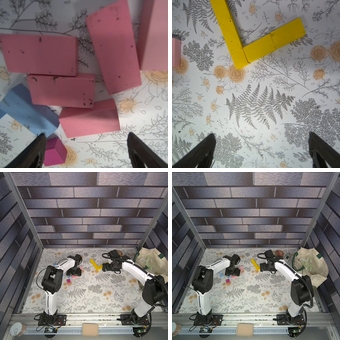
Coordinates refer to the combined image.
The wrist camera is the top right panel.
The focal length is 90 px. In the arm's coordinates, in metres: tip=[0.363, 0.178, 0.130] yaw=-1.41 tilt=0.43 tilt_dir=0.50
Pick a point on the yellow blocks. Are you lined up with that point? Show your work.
Yellow blocks: pixel (232, 37)
Spot straight below the gripper: (269, 105)
Gap right in the image ≈ -0.078 m
Gap up in the image ≈ 0.135 m
Image right, in the arm's axes = (cos(yaw), sin(yaw)) = (cos(-1.41), sin(-1.41)) = (0.160, -0.987)
Image up, in the arm's axes = (-sin(yaw), cos(yaw)) = (0.987, 0.160)
Move = gap right × image right + gap up × image up = -0.078 × (0.160, -0.987) + 0.135 × (0.987, 0.160) = (0.121, 0.099) m
Target = tip + move = (0.363, 0.178) + (0.121, 0.099) = (0.484, 0.277) m
Length of the move = √(0.121² + 0.099²) = 0.156 m
Lined up (within 0.02 m)? 0.156 ≥ 0.02, so no
